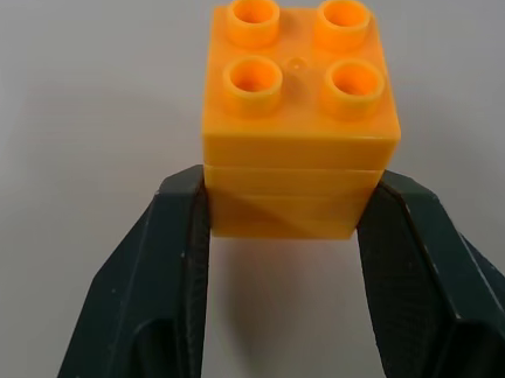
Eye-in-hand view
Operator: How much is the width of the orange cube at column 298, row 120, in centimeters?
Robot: 3.2 cm
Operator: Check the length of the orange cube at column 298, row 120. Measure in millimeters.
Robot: 48 mm
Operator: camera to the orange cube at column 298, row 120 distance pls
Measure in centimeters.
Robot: 7.6 cm
